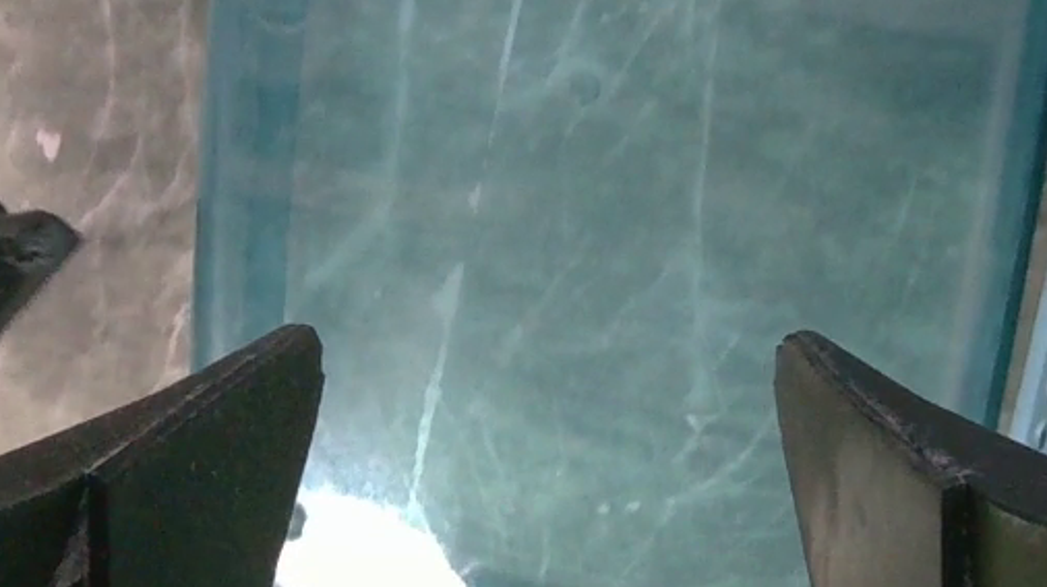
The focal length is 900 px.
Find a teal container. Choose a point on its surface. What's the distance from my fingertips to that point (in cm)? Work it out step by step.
Where the fingertips would meet: pixel (548, 348), depth ≈ 14.9 cm
Teal container: pixel (623, 135), depth ≈ 30.2 cm
Ahead = object depth − fingertip depth = 30.2 − 14.9 = 15.3 cm
Right of the fingertips ≈ 1.9 cm
Down from the fingertips ≈ -5.2 cm
Distance = √(ahead² + right² + down²) = √(15.3² + 1.9² + (-5.2)²) = 16.3 cm
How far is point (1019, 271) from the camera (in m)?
0.277
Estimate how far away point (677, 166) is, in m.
0.298
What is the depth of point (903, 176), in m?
0.282
